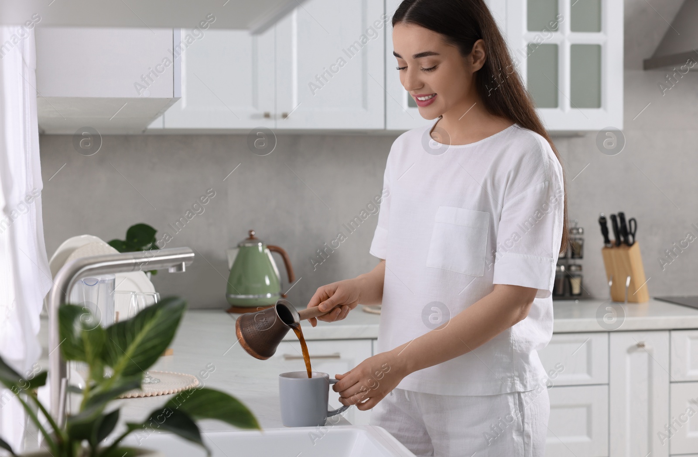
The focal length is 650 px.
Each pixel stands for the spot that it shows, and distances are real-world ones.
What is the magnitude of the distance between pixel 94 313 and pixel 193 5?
670 mm

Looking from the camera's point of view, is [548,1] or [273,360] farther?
[548,1]

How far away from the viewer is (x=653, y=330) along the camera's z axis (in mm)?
2115

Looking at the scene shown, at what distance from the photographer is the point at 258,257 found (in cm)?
228

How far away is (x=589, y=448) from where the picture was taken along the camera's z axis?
6.97 ft

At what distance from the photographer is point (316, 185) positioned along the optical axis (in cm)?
253

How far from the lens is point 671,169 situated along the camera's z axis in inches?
106

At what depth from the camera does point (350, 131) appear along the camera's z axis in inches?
90.6

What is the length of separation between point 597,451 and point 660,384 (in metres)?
0.30

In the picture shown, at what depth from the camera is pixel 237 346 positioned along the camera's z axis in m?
1.73

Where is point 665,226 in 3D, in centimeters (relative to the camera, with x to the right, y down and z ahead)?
(131, -1, 268)

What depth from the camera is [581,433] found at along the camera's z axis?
213 cm

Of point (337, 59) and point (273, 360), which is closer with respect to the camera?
point (273, 360)

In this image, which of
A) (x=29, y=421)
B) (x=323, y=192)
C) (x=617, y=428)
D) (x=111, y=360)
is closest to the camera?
(x=111, y=360)

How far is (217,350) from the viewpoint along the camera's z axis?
5.57 feet

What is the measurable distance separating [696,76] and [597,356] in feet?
4.39

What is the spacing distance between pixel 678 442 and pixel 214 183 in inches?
73.2

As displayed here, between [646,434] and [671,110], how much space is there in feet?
4.39

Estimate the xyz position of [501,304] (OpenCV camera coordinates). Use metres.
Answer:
(0.26, 0.13, 1.08)

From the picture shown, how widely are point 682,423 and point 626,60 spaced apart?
4.67 ft

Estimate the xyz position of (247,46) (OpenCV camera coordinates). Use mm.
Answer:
(-330, -587, 2094)

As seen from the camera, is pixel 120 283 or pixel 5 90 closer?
pixel 5 90

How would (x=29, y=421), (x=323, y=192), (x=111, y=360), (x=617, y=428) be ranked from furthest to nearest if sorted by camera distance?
(x=323, y=192)
(x=617, y=428)
(x=29, y=421)
(x=111, y=360)
